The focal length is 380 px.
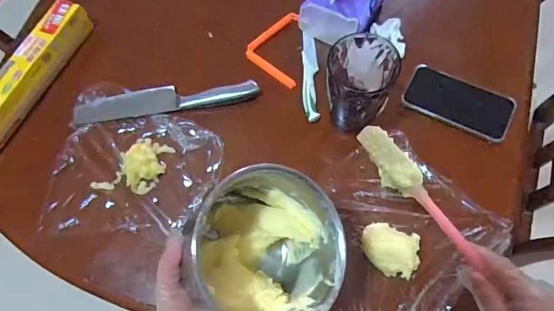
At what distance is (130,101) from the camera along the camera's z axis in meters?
0.57

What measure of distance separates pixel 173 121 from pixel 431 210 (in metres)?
0.38

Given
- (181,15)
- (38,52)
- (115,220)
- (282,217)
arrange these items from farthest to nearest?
1. (181,15)
2. (38,52)
3. (115,220)
4. (282,217)

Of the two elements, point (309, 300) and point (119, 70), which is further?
point (119, 70)

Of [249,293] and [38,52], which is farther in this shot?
[38,52]

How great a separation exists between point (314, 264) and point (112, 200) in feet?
1.07

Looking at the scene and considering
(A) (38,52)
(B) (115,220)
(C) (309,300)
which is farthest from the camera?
(A) (38,52)

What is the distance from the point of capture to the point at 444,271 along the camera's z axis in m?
0.47

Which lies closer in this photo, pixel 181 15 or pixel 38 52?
pixel 38 52

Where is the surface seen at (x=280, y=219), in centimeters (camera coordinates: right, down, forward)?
(0.3, 6.4, 37.7)

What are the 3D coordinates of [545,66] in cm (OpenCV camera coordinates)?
(99.1, -33.0, 139.2)

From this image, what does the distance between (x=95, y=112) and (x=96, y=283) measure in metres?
0.25

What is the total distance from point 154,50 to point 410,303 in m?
0.57

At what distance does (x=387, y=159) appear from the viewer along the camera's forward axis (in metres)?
0.39

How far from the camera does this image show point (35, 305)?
1.44m

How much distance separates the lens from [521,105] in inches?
21.92

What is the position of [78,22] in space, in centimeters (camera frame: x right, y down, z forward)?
(-32.7, -21.8, 62.0)

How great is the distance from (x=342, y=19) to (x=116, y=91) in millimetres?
386

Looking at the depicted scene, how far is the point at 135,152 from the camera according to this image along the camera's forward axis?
53.7cm

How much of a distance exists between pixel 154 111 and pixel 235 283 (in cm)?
34.2

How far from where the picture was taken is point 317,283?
0.34 metres

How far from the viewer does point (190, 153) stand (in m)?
0.56

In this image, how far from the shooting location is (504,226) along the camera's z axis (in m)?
0.49
